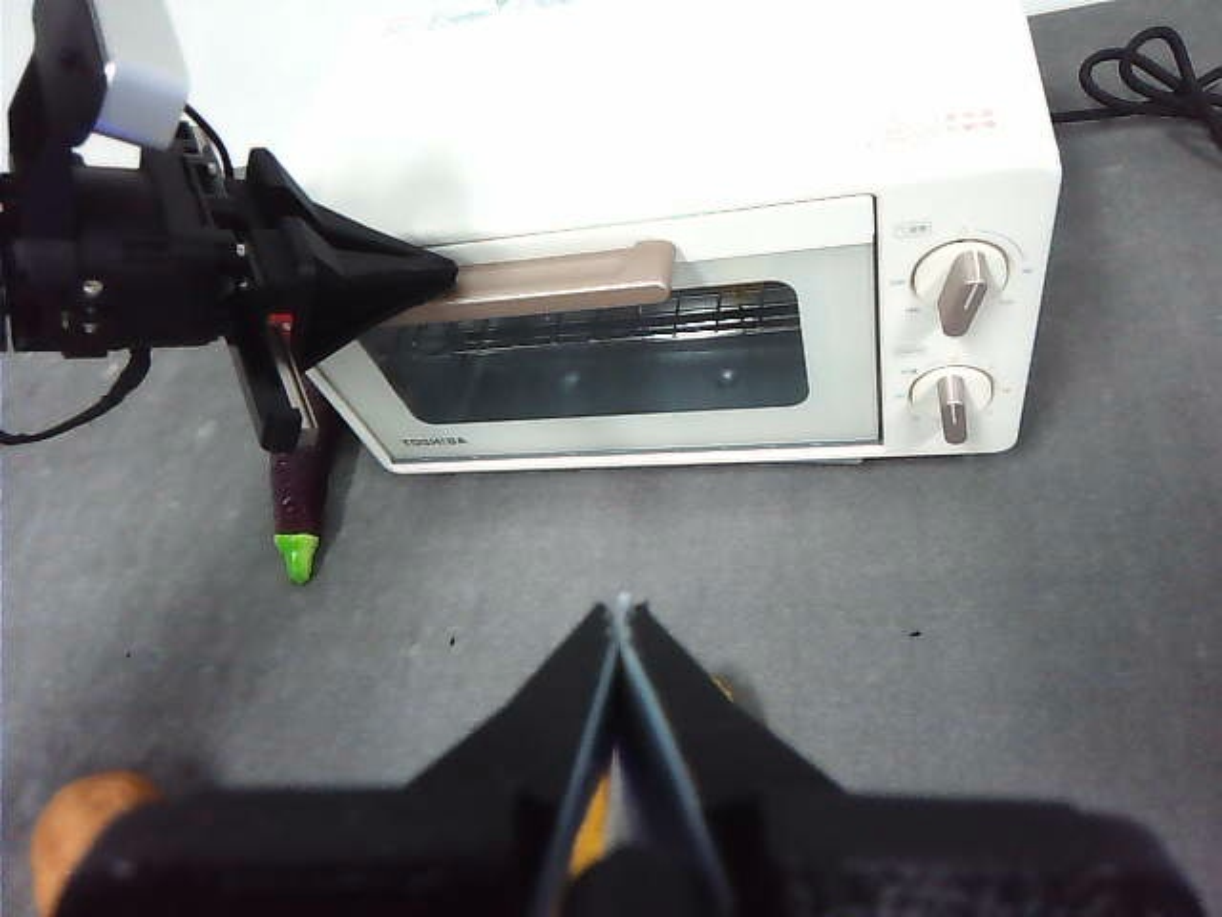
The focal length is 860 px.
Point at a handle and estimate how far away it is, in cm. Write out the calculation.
Location: (564, 281)
Opposite edges: (528, 260), (534, 315)
Size in pixels = √((534 - 528)² + (315 - 260)²) = 55 px
Physical size ≈ 2.4 cm
Distance = focal length · physical size / size in pixels = 860 · 2.4 / 55 = 37.5 cm
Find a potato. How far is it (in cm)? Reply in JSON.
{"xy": [83, 820], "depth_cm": 40.9}
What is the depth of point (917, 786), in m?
0.385
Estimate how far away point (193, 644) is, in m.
0.524
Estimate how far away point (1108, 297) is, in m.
0.518
